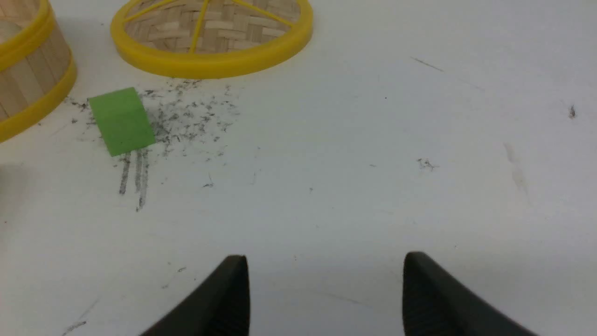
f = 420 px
camera distance: the green cube at pixel (121, 120) less than the spot at (105, 91)?
yes
camera distance: the spot at (377, 176) less than the spot at (551, 89)?
yes
camera distance: the spot at (295, 183) less than the spot at (334, 27)?
yes
camera to the spot at (203, 149) distance pls
Answer in a sentence.
Measured from the camera, the spot at (203, 149) is 11.8 inches away.
How far apart are the spot at (203, 149) and the spot at (551, 89) in real space, point to point? Answer in a sentence.
distance from the spot at (203, 149) to the spot at (551, 89) is roughly 11.0 inches
What's the camera depth reading for the spot at (17, 46)? Answer in a sentence.
From the viewpoint of this photo, the spot at (17, 46) is 11.8 inches away.
What distance separates the spot at (295, 183) from the green cube at pixel (121, 120)? Answer in a sentence.
The distance separating the spot at (295, 183) and the green cube at pixel (121, 120) is roughly 4.9 inches.
